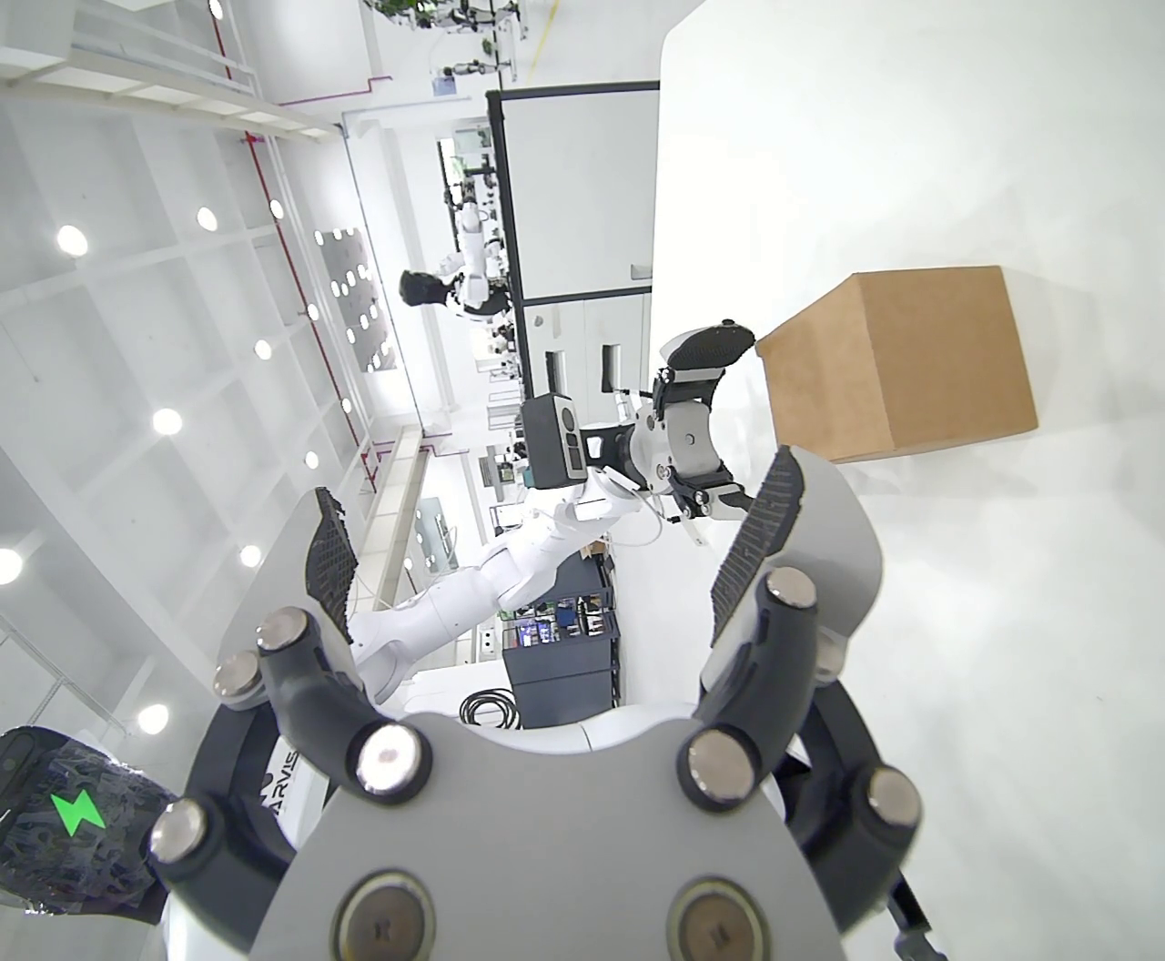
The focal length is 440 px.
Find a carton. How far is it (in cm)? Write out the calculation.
Pixel: (902, 367)
Edge pixels: (876, 272), (909, 454)
Apparent size = √((909 - 876)² + (454 - 272)²) = 185 px
Real size ≈ 8.5 cm
Depth = focal length · real size / apparent size = 440 · 8.5 / 185 = 20.2 cm
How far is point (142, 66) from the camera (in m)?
2.886
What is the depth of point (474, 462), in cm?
602.6
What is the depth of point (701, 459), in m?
0.323
